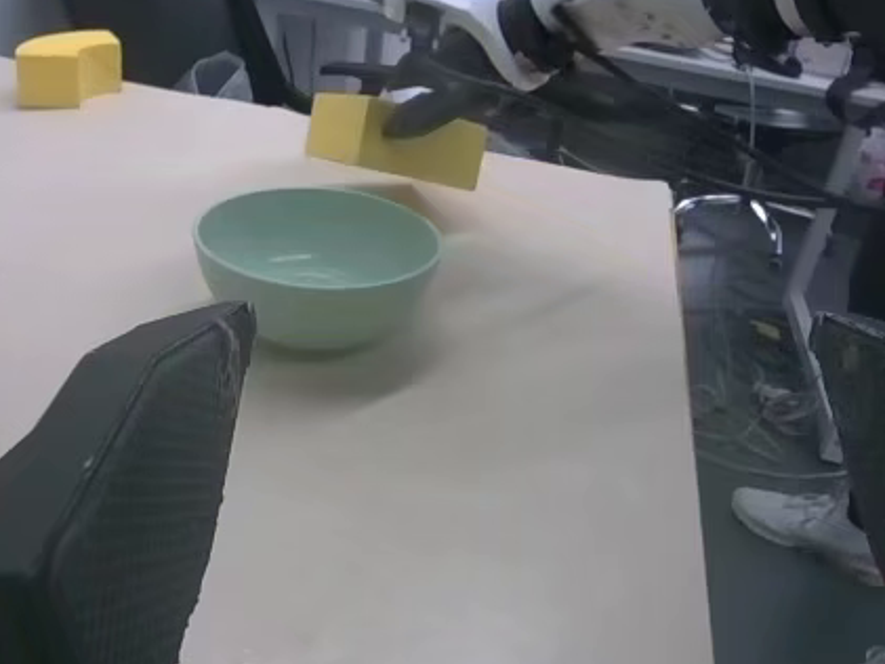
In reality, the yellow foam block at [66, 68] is 10 centimetres wide.
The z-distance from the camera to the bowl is 47 centimetres.
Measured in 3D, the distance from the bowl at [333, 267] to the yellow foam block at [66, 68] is 42 centimetres.
